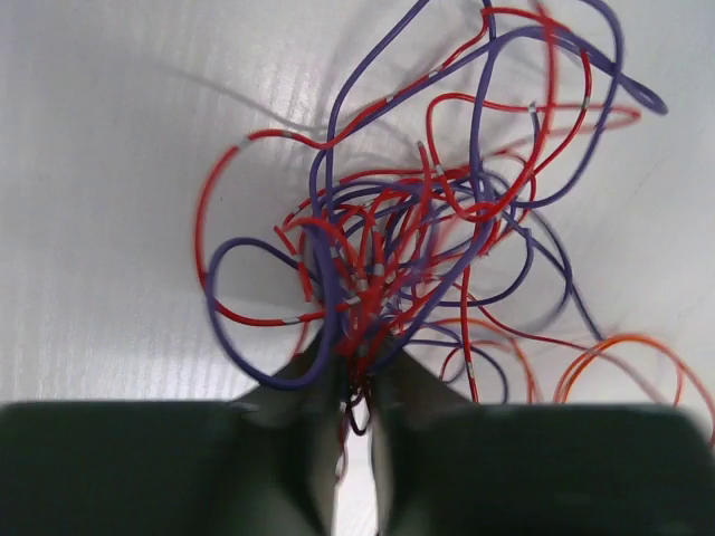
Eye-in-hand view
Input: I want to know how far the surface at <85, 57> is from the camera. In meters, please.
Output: 0.098 meters
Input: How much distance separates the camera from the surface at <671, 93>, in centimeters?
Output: 16.4 centimeters
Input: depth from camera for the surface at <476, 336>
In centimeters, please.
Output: 18.2 centimeters
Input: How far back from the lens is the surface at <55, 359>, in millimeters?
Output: 124 millimeters
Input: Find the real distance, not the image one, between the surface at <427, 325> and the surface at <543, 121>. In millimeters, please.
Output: 84 millimeters
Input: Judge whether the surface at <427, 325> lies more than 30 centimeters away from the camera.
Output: no
